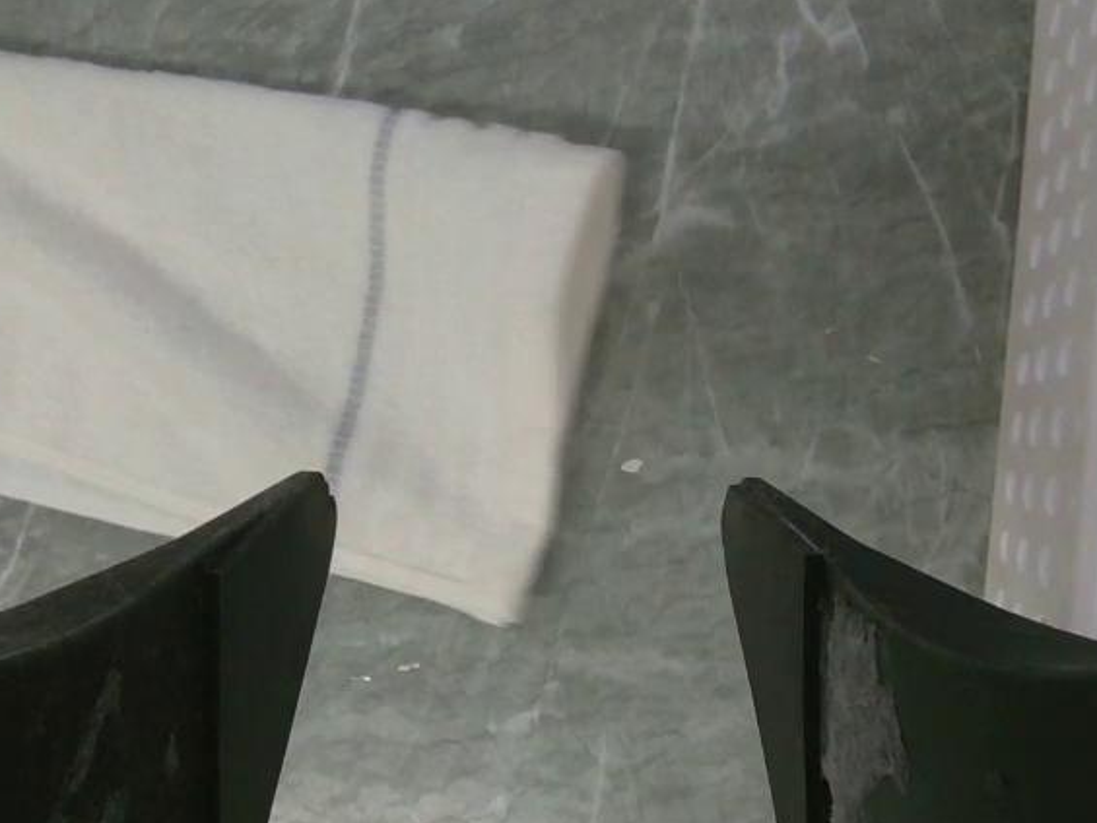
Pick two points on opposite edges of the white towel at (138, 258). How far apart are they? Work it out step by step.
Physical span ≈ 15.7 cm
Opposite edges: (83, 515), (178, 77)
Span in the image = √((178 − 83)² + (515 − 77)²) = 448 px
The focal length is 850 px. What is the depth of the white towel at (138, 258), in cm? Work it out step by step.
Depth = focal length × physical span ÷ span in the image = 850 × 15.7 ÷ 448 = 29.8 cm
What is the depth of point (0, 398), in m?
0.303
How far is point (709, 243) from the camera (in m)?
0.250
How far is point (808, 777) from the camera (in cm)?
9.6
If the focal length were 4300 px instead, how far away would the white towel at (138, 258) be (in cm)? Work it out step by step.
Depth = focal length × physical span ÷ span in the image = 4300 × 15.7 ÷ 448 = 150.7 cm
